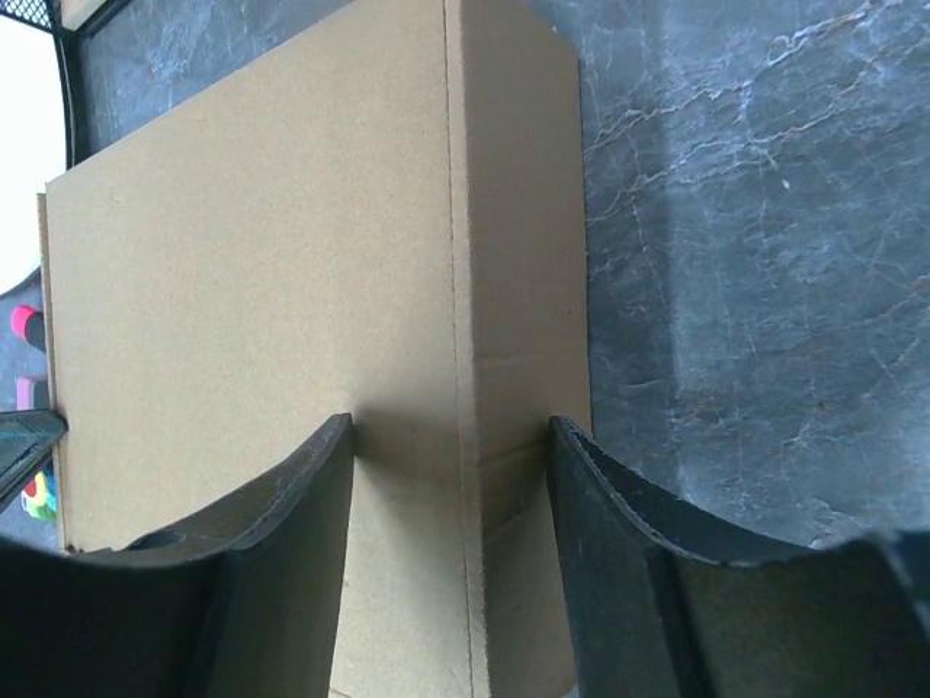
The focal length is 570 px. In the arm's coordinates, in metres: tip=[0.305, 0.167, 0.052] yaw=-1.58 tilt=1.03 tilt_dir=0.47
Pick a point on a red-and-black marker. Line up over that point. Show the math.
Red-and-black marker: at (26, 320)
Where the gripper would land: (455, 429)
Error right in the picture ≈ -0.439 m
Error up in the picture ≈ 0.047 m
Picture right, in the arm's axes = (cos(yaw), sin(yaw)) = (cos(-1.58), sin(-1.58)) = (-0.009, -1.000)
Picture up, in the arm's axes = (-sin(yaw), cos(yaw)) = (1.000, -0.009)
Move = error right × picture right + error up × picture up = -0.439 × (-0.009, -1.000) + 0.047 × (1.000, -0.009) = (0.051, 0.439) m
Target = tip + move = (0.305, 0.167) + (0.051, 0.439) = (0.356, 0.606) m
Distance to move = √(0.051² + 0.439²) = 0.442 m
Lined up before the move (within 0.02 m)? 0.442 ≥ 0.02, so no
